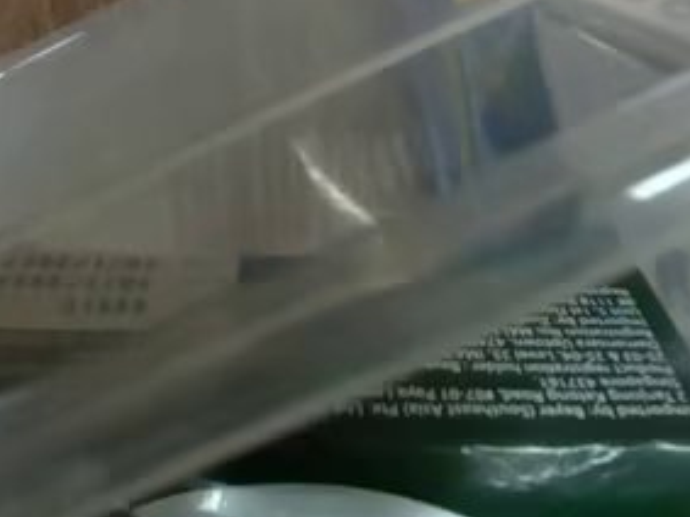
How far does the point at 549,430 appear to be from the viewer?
6.0 centimetres

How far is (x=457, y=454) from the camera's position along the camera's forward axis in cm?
5.7

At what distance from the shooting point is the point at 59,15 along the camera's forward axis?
12.2 centimetres

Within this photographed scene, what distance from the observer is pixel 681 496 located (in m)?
0.062

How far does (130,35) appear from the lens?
4.86 inches

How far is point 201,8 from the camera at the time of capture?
0.405 ft

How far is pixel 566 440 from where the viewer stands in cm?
5.9

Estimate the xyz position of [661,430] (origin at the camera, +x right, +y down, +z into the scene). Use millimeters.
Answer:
(24, 13, 62)

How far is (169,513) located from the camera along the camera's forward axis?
0.059m

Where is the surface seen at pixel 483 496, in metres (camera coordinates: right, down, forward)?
(0.010, 0.018, 0.059)

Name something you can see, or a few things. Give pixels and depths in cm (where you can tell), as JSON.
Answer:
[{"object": "green box", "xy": [598, 425], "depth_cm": 6.1}, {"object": "container", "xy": [257, 84]}]
